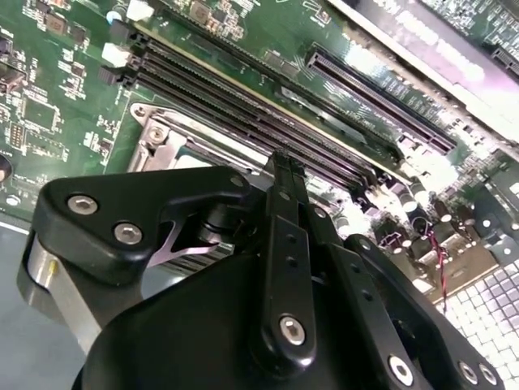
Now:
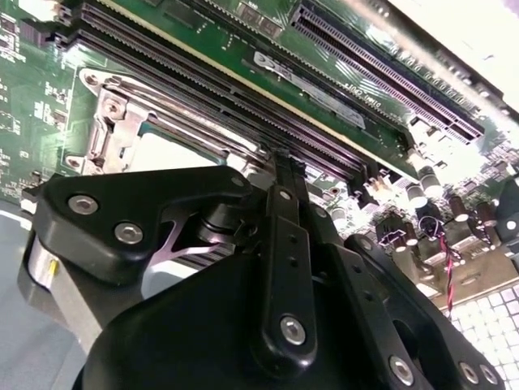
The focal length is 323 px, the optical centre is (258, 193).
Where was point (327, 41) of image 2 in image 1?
[334, 78]
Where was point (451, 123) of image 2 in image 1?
[431, 138]
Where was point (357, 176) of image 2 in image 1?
[358, 187]
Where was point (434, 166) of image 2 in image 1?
[420, 175]
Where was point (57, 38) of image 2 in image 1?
[125, 79]
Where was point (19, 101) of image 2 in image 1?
[72, 132]
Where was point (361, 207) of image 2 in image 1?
[364, 212]
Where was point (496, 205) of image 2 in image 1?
[472, 208]
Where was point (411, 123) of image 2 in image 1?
[399, 141]
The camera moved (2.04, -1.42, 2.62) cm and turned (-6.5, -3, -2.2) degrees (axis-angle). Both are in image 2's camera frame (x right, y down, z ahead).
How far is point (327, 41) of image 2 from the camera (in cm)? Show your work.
Match in image 1: (334, 78)
Lens distortion: small
With the camera's turn undone = (334, 78) rotated by (6.5, 3, 2.2) degrees = (362, 36)
Shift in x = 362 − 327 = 35 px
Pixels from centre = 362 − 258 = 104 px
Depth = (focal length × move right − pixels from centre × move ahead) ÷ shift = (323 × 2.04 − 104 × 2.62) ÷ 35 = (658.92 − 272.48) ÷ 35 = 386.44 ÷ 35 = 11.0 cm
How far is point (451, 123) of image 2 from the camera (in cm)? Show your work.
Match in image 1: (431, 138)
Lens distortion: small
With the camera's turn undone = (431, 138) rotated by (6.5, 3, 2.2) degrees = (461, 105)
Shift in y = 105 − 123 = -18 px
Pixels from centre = 105 − 193 = -88 px
Depth = (focal length × move down − pixels from centre × move ahead) ÷ shift = (323 × (-1.42) − (-88) × 2.62) ÷ (-18) = (-458.66 − (-230.56)) ÷ (-18) = -228.1 ÷ (-18) = 12.7 cm
